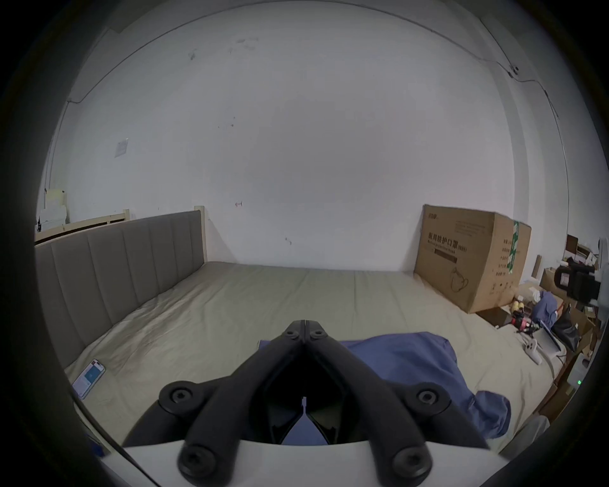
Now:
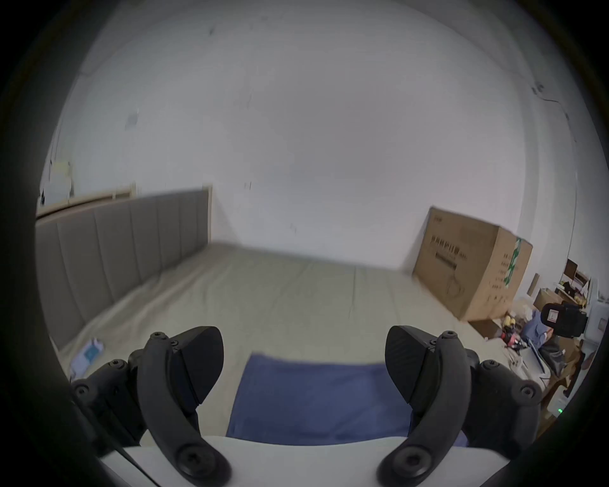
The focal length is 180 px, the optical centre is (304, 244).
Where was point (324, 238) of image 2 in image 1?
[321, 248]
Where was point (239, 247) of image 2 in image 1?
[235, 264]
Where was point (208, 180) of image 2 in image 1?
[199, 203]
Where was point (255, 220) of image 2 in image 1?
[250, 235]
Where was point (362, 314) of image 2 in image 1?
[365, 319]
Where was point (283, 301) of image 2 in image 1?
[283, 313]
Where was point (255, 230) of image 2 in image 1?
[251, 246]
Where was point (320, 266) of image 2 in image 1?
[318, 275]
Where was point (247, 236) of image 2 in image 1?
[243, 253]
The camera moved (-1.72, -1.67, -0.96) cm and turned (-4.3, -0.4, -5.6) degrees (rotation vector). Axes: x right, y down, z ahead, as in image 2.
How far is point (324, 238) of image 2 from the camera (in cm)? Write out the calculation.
Match in image 1: (321, 248)
Lens distortion: small
Corrected for the turn = (321, 248) rotated by (4.3, 0.4, 5.6) degrees = (322, 236)
Disparity in x = 322 - 324 = -2 px, too small to triangulate
Estimated depth: about 116.4 cm
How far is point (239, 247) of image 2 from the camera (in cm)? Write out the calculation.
Match in image 1: (235, 264)
Lens distortion: small
Corrected for the turn = (235, 264) rotated by (4.3, 0.4, 5.6) degrees = (236, 244)
Disparity in x = 236 - 239 = -3 px, too small to triangulate
Estimated depth: about 115.0 cm
